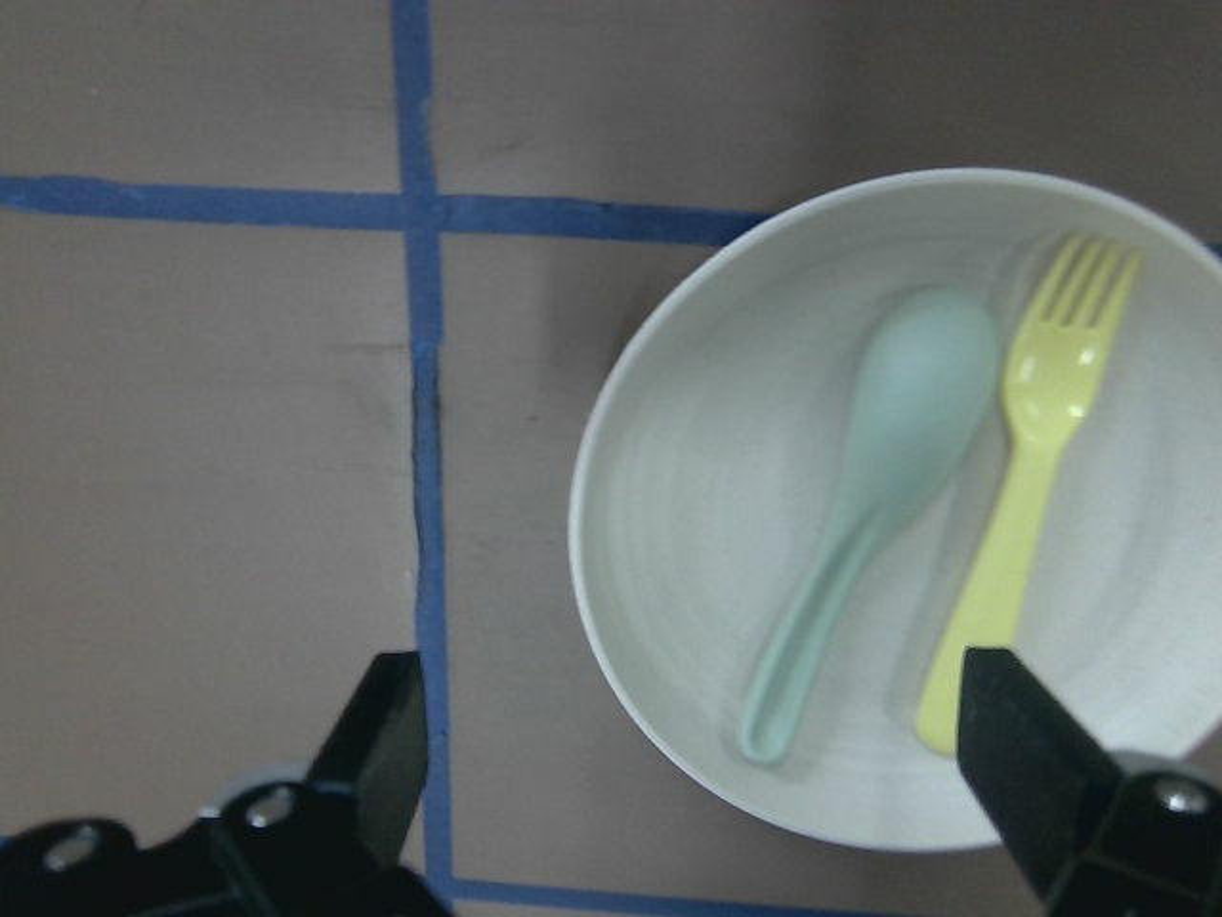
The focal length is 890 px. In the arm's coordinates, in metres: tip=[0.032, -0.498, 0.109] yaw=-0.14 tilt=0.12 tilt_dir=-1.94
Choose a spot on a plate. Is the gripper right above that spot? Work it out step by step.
Plate: pixel (715, 430)
Spot straight below the gripper: (683, 465)
Gap right in the picture ≈ 0.009 m
Gap up in the picture ≈ 0.011 m
Picture right, in the arm's axes = (cos(yaw), sin(yaw)) = (cos(-0.14), sin(-0.14)) = (0.990, -0.140)
Picture up, in the arm's axes = (-sin(yaw), cos(yaw)) = (0.140, 0.990)
Move = gap right × picture right + gap up × picture up = 0.009 × (0.990, -0.140) + 0.011 × (0.140, 0.990) = (0.010, 0.010) m
Target = tip + move = (0.032, -0.498) + (0.010, 0.010) = (0.042, -0.488) m
Distance to move = √(0.010² + 0.010²) = 0.014 m
Lined up (within 0.02 m)? 0.014 < 0.02, so yes
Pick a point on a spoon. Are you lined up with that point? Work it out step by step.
Spoon: pixel (930, 362)
Spot straight below the gripper: (683, 465)
Gap right in the picture ≈ 0.069 m
Gap up in the picture ≈ 0.031 m
Picture right, in the arm's axes = (cos(yaw), sin(yaw)) = (cos(-0.14), sin(-0.14)) = (0.990, -0.140)
Picture up, in the arm's axes = (-sin(yaw), cos(yaw)) = (0.140, 0.990)
Move = gap right × picture right + gap up × picture up = 0.069 × (0.990, -0.140) + 0.031 × (0.140, 0.990) = (0.073, 0.021) m
Target = tip + move = (0.032, -0.498) + (0.073, 0.021) = (0.105, -0.477) m
Distance to move = √(0.073² + 0.021²) = 0.076 m
Lined up (within 0.02 m)? 0.076 ≥ 0.02, so no
